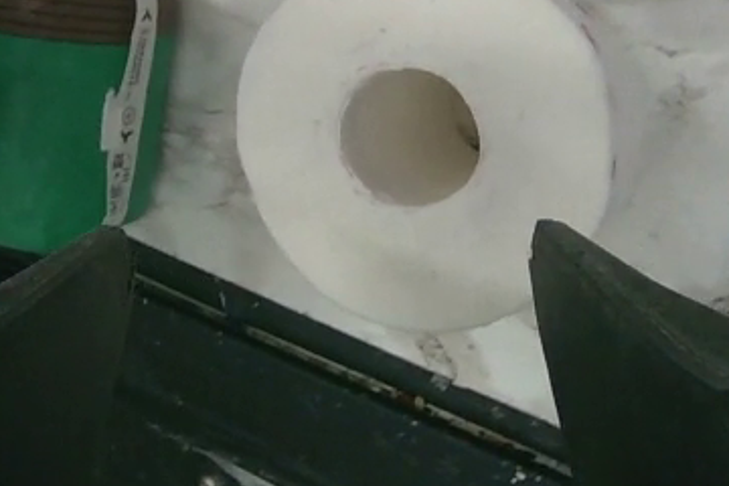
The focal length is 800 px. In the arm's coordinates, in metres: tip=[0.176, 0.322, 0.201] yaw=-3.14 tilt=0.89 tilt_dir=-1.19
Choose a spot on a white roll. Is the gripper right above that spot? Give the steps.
White roll: at (424, 110)
Where the gripper would land: (448, 197)
Gap right in the picture ≈ -0.014 m
Gap up in the picture ≈ 0.023 m
Picture right, in the arm's axes = (cos(yaw), sin(yaw)) = (cos(-3.14), sin(-3.14)) = (-1.000, -0.002)
Picture up, in the arm's axes = (-sin(yaw), cos(yaw)) = (0.002, -1.000)
Move = gap right × picture right + gap up × picture up = -0.014 × (-1.000, -0.002) + 0.023 × (0.002, -1.000) = (0.014, -0.023) m
New position = tip + move = (0.176, 0.322) + (0.014, -0.023) = (0.190, 0.299) m
Distance to move = √(0.014² + (-0.023)²) = 0.027 m
Lined up (within 0.02 m)? 0.027 ≥ 0.02, so no
